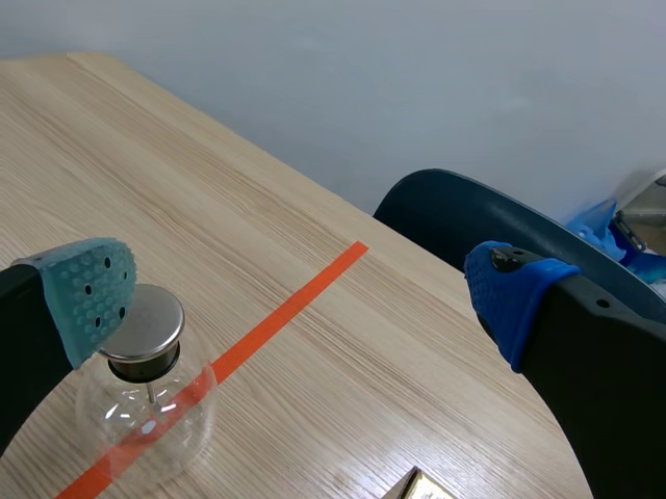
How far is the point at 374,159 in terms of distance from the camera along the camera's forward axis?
1.152m

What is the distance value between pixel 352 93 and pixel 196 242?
0.657m

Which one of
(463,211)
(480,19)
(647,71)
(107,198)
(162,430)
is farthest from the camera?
(647,71)

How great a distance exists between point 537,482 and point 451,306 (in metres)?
0.202

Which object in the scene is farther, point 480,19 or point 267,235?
point 480,19

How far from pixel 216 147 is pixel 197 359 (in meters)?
0.359

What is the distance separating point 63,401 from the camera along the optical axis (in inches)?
12.57

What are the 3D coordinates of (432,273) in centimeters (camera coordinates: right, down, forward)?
(12.2, 3.5, 53.8)

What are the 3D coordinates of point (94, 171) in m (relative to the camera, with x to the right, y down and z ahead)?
(-0.312, -0.097, 0.513)

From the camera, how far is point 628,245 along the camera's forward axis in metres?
1.635

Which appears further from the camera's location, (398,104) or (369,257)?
(398,104)

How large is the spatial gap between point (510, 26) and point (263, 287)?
99.1cm

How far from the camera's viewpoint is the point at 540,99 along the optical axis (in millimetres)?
1260

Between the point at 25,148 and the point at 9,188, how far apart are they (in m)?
0.083

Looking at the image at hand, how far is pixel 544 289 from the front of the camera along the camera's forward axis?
0.085m

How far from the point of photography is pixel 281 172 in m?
0.615

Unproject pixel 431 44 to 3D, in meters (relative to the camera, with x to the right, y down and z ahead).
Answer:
(0.221, -0.489, 0.972)

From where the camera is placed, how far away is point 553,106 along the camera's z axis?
1305mm

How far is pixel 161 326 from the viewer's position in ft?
0.719

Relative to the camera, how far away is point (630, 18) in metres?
1.159

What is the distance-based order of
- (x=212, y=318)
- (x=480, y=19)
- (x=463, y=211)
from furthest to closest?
(x=480, y=19) → (x=463, y=211) → (x=212, y=318)

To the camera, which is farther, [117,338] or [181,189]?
[181,189]

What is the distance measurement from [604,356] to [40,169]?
600 mm
